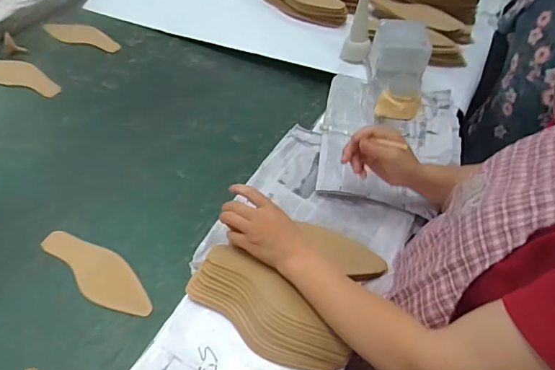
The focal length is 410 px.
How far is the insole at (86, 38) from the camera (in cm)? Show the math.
Endpoints: (43, 27), (120, 45)
True size ≈ 20.9 cm
Size in pixels = √((120 − 43)² + (45 − 27)²) = 79 px
Depth = focal length × true size / size in pixels = 410 × 20.9 / 79 = 108.5 cm
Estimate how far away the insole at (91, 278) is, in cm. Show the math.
Endpoints: (63, 231), (138, 316)
True size ≈ 19.1 cm
Size in pixels = √((138 − 63)² + (316 − 231)²) = 113 px
Depth = focal length × true size / size in pixels = 410 × 19.1 / 113 = 69.3 cm
